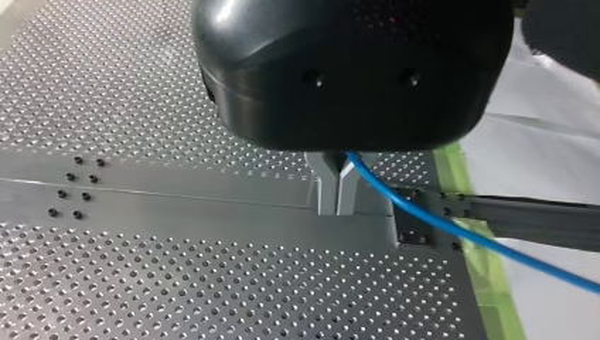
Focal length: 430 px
[request] Need the closer of the surface at <6, 142> and the perforated metal table at <143, 271> to the camera.
[reply] perforated metal table at <143, 271>
[request] i need the depth for the surface at <585, 119>
Give it in centimetres. Just the number.
[reply] 84.4
[request] Which is further into the scene, the surface at <71, 213> or the surface at <541, 60>?
[reply] surface at <541, 60>
[request] What's the straight distance from the surface at <33, 138> over to the perforated metal table at <143, 271>, in centimetres? Just the number.
[reply] 28.1
